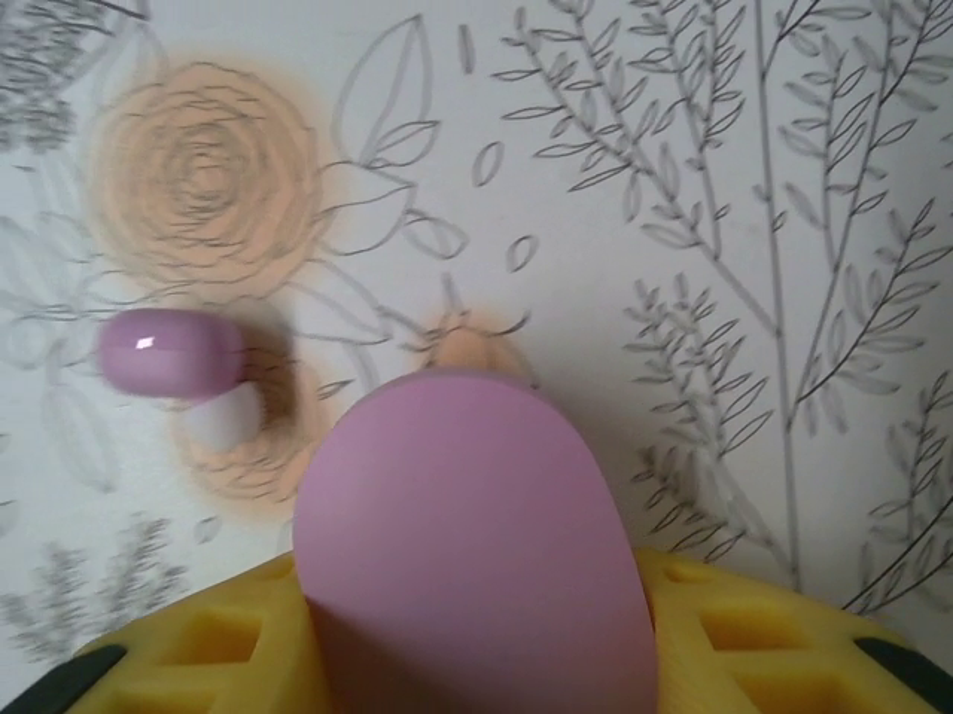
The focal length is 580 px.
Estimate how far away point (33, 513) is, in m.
0.101
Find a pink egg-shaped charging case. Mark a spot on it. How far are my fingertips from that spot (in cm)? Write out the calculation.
Where the fingertips would meet: pixel (488, 577), depth ≈ 9.3 cm
Pink egg-shaped charging case: pixel (468, 571), depth ≈ 7.0 cm
Forward = object depth - fingertip depth = 7.0 - 9.3 = -2.3 cm
Right of the fingertips ≈ -0.3 cm
Down from the fingertips ≈ -1.0 cm
Distance = sqrt(forward^2 + right^2 + down^2) = sqrt((-2.3)^2 + (-0.3)^2 + (-1.0)^2) = 2.5 cm
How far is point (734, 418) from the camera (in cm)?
9.6
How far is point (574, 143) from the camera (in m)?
0.095
